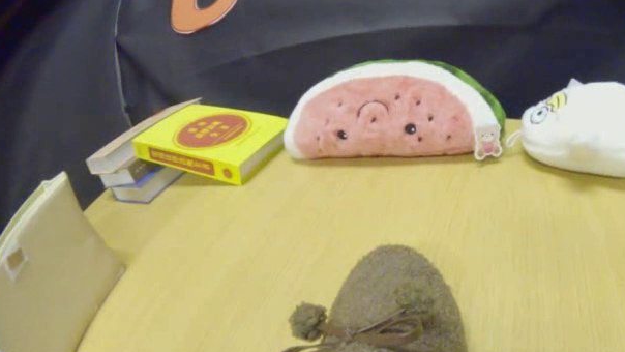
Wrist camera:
Input: Work out how far the point at (446,200) is from the camera's viewpoint. Use cm. A rough figure will do.
Output: about 34 cm
Input: Work out how far the point at (374,342) is from the camera's viewpoint. Use cm. A rough figure will do.
Output: about 13 cm
Input: Work out how far the point at (219,174) is from the camera's viewpoint. Use cm. A rough figure will do.
Output: about 52 cm
Input: Work out how far the point at (414,128) is from the camera's viewpoint. Use cm. A rough figure will do.
Output: about 41 cm
Input: Work out how far the point at (526,343) is from the camera's viewpoint. Use cm. A rough figure will do.
Output: about 15 cm
Input: Work out how far the point at (515,170) is from the camera's viewpoint. Use cm. A rough figure will do.
Output: about 37 cm
